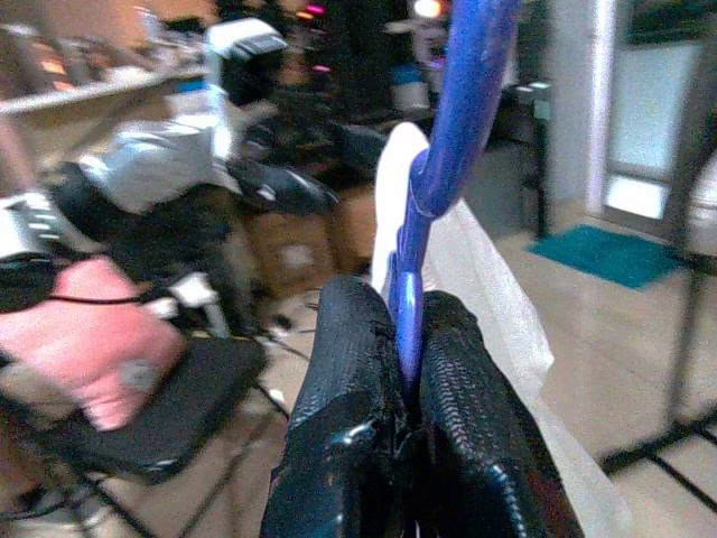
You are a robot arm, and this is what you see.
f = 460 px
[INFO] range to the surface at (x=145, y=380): 913 mm
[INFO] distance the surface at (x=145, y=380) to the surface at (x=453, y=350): 982 mm
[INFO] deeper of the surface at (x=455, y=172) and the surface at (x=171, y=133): the surface at (x=171, y=133)
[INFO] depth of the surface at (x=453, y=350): 70 mm
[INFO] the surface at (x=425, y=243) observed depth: 78 mm
